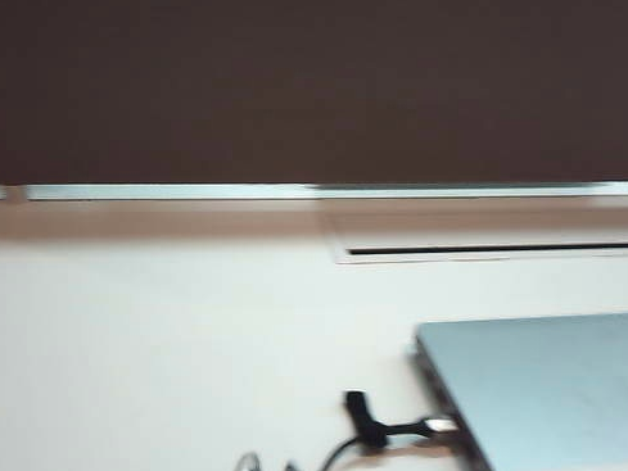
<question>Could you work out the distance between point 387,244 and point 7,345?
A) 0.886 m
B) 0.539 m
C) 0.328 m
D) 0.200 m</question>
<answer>C</answer>
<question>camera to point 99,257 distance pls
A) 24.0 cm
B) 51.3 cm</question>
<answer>B</answer>
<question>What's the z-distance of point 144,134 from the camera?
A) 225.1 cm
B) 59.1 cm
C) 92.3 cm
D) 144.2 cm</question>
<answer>B</answer>
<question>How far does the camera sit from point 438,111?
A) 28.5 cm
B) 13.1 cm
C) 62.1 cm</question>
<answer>C</answer>
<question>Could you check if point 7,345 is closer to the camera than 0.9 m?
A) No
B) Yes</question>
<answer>B</answer>
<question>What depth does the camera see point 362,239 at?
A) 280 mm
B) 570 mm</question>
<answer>B</answer>
